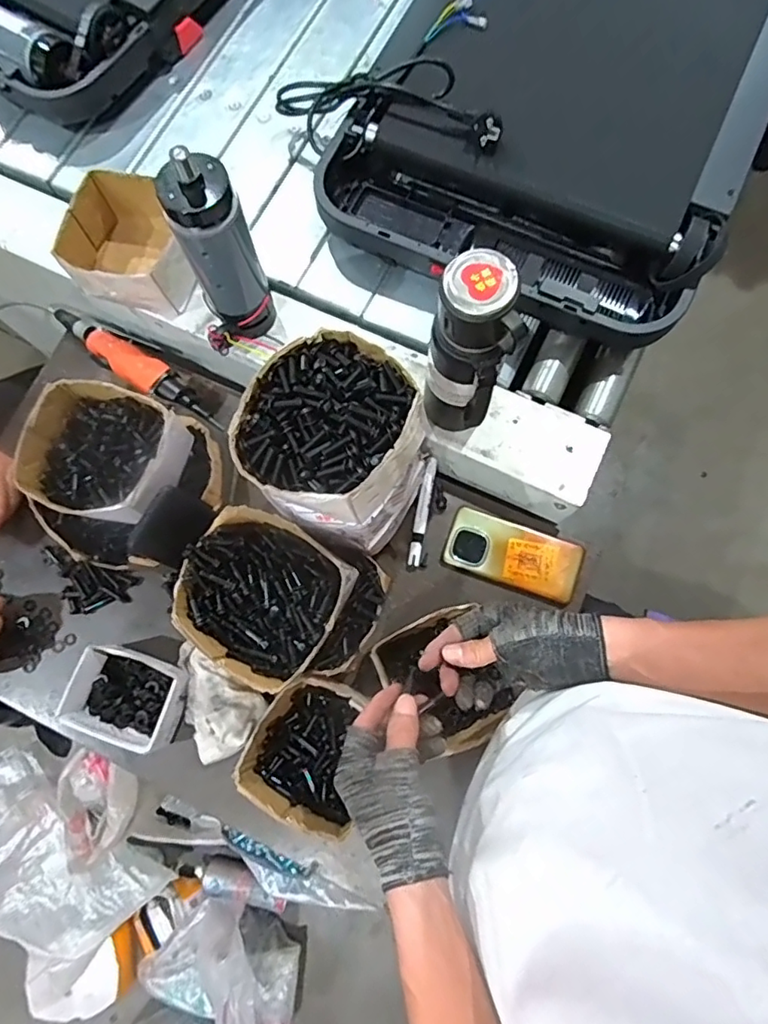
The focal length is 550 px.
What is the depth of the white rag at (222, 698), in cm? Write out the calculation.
Edges: (180, 647), (266, 710)
True span across the view ≈ 12.4 cm
Apparent span = sqrt((266 - 180)^2 + (710 - 647)^2) = 107 px
Depth = focal length * true span / apparent span = 550 * 12.4 / 107 = 63.7 cm
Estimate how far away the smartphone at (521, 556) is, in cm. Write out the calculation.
Edges: (449, 533), (579, 578)
True span across the view ≈ 17.2 cm
Apparent span = sqrt((579 - 449)^2 + (578 - 533)^2) = 138 px
Depth = focal length * true span / apparent span = 550 * 17.2 / 138 = 68.6 cm
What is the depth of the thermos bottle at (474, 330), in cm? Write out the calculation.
Edges: (494, 250), (460, 432)
True span across the view ≈ 18.5 cm
Apparent span = sqrt((494 - 460)^2 + (432 - 250)^2) = 185 px
Depth = focal length * true span / apparent span = 550 * 18.5 / 185 = 55.0 cm
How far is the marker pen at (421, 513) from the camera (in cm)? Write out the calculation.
Edges: (430, 456), (413, 570)
True span across the view ≈ 14.7 cm
Apparent span = sqrt((430 - 413)^2 + (570 - 456)^2) = 115 px
Depth = focal length * true span / apparent span = 550 * 14.7 / 115 = 70.3 cm
